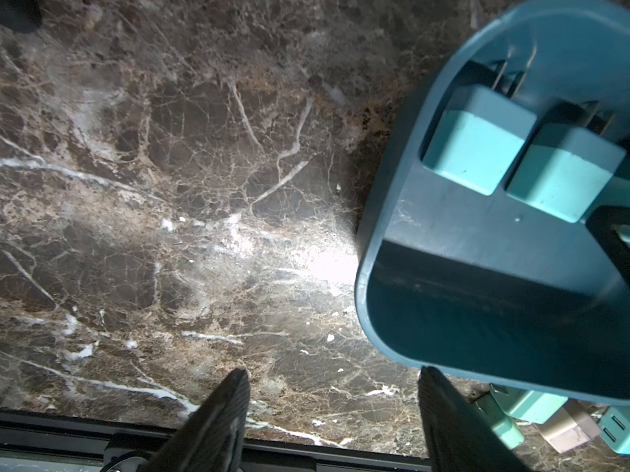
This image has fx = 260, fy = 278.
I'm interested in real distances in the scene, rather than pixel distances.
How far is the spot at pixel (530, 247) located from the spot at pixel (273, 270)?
About 0.188 m apart.

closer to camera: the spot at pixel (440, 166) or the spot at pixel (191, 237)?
The spot at pixel (440, 166), I think.

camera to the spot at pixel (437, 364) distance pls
Maybe 0.144 m.

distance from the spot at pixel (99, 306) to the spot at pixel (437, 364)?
0.230 m

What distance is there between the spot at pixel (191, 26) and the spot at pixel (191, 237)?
Around 0.112 m.

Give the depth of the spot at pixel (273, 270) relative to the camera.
About 0.193 m.

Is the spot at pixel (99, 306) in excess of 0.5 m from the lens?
no

